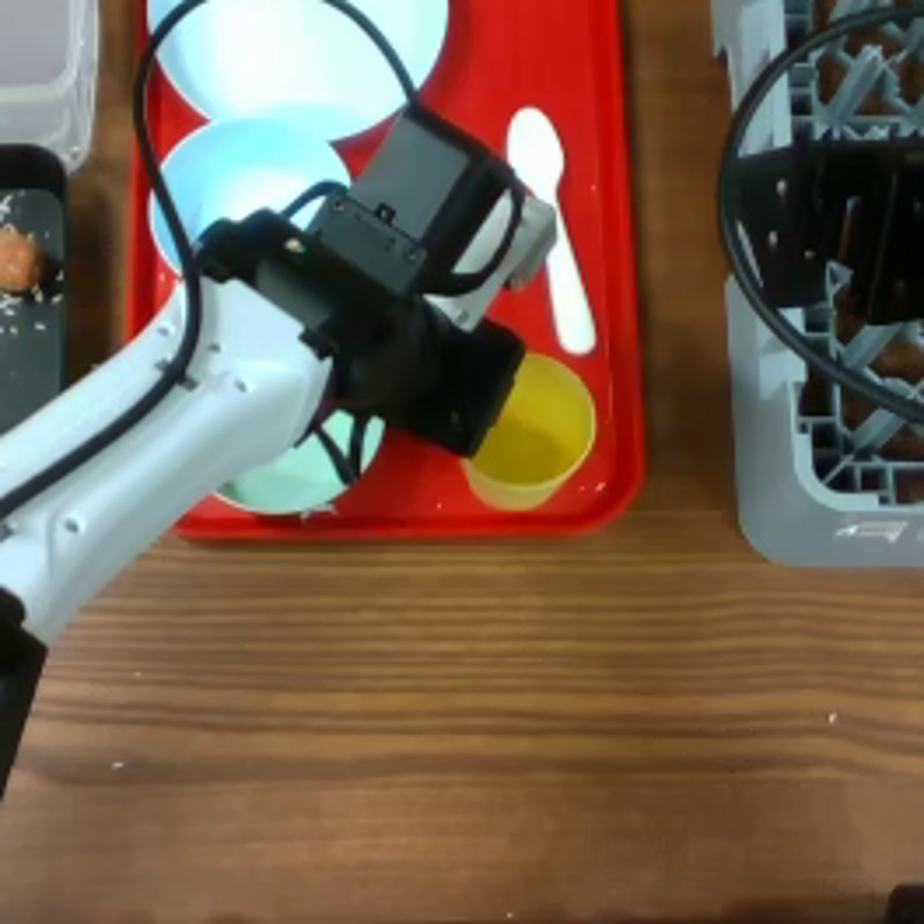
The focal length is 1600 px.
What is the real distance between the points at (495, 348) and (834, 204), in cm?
19.2
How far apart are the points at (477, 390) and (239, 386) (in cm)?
23.0
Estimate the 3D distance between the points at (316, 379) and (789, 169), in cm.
20.4
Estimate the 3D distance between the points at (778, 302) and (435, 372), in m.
0.168
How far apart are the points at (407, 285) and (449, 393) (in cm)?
12.2
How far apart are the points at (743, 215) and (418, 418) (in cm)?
18.5
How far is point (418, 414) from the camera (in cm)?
76.5
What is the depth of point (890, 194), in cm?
59.2
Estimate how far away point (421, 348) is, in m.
0.708
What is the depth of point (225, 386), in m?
0.544
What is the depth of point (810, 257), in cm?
61.5
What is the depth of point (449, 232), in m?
0.669
